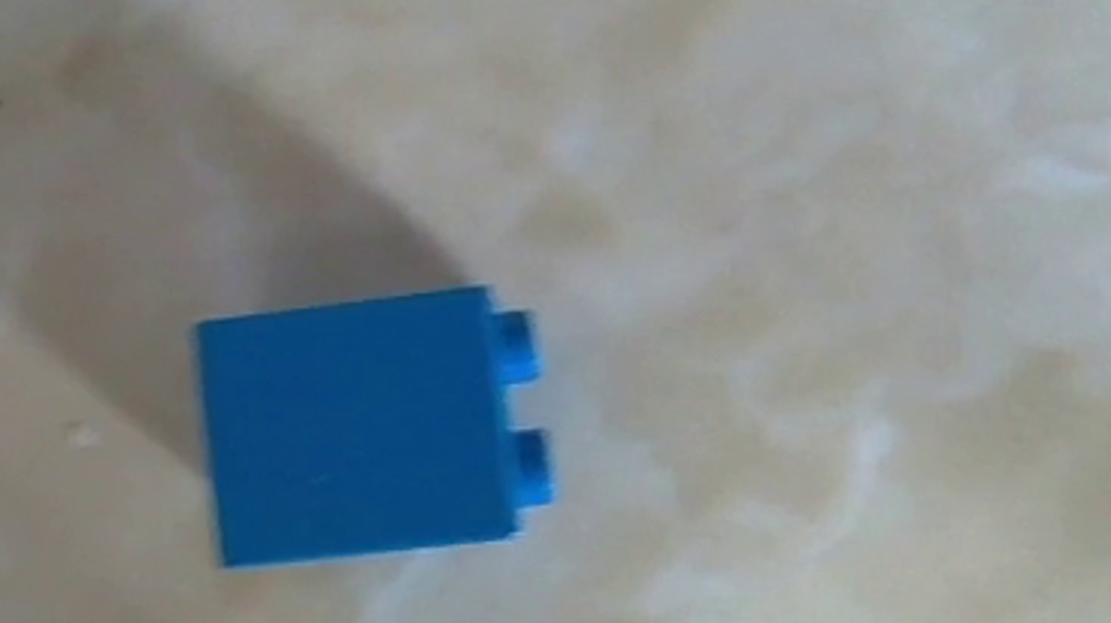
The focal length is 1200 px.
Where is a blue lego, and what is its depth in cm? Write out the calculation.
Pixel: (352, 427)
Endpoints: (207, 447), (511, 410)
Size in the image = √((511 - 207)² + (447 - 410)²) = 306 px
Physical size ≈ 3.8 cm
Distance = focal length × physical size / size in the image = 1200 × 3.8 / 306 = 14.9 cm
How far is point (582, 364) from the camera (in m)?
0.18
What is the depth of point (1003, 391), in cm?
17.1
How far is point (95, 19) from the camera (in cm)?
19.0
